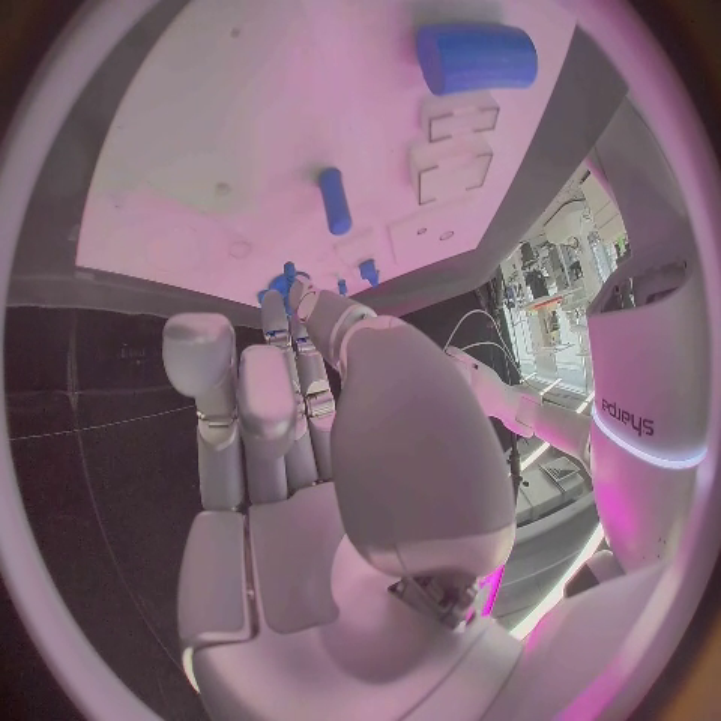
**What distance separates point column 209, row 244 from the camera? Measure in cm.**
15.0 cm

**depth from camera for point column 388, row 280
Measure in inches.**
15.2 in

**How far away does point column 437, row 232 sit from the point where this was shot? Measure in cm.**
24.6 cm

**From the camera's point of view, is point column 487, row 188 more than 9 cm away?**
Yep

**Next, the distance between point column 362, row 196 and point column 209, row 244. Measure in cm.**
14.8 cm

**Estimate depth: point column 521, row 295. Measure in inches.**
98.9 in

